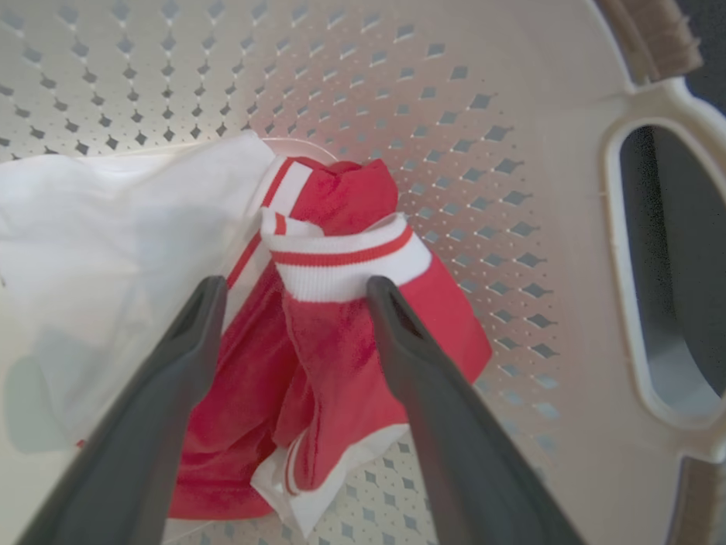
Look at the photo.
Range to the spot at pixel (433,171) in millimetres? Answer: 167 mm
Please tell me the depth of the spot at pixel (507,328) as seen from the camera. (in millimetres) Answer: 168 mm
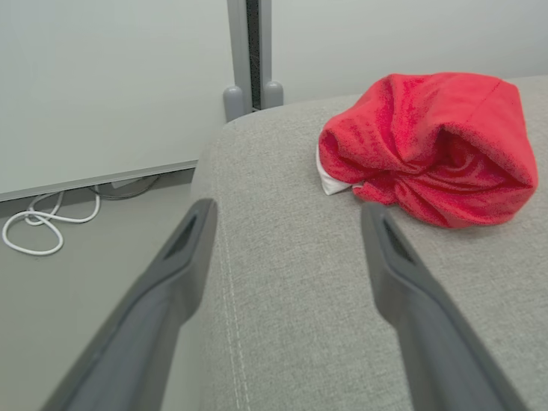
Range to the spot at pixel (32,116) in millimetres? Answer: 636 mm
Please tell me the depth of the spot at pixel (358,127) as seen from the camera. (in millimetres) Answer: 271 mm
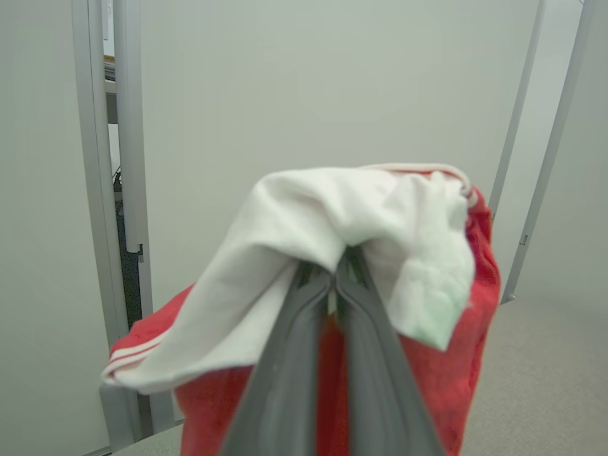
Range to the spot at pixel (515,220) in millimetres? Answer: 919 mm
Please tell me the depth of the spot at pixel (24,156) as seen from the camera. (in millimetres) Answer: 427 mm
